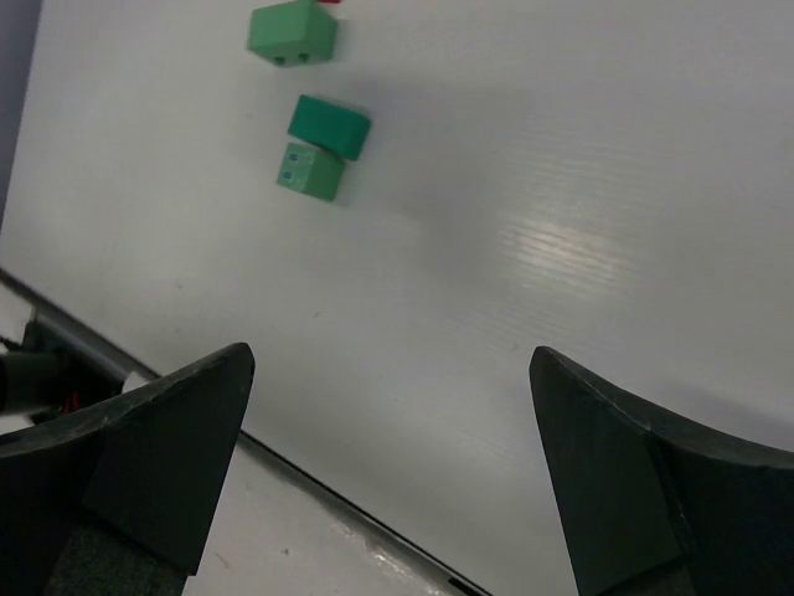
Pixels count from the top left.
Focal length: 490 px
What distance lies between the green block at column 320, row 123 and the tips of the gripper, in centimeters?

Around 23.6 centimeters.

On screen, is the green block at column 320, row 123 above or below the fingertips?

Above.

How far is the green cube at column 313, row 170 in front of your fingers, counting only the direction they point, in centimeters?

Around 18.7 centimeters.

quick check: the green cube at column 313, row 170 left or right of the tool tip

Left.

